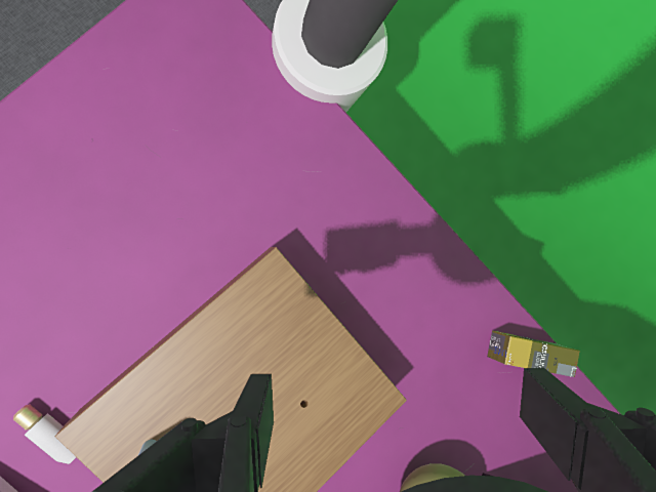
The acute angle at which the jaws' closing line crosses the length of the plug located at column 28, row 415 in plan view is 47 degrees.
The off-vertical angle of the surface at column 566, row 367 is 90 degrees.
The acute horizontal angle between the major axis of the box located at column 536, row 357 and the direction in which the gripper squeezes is 14 degrees.
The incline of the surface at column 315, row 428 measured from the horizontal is 0 degrees.
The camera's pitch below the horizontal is 77 degrees.
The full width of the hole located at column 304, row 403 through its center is 0.2in.
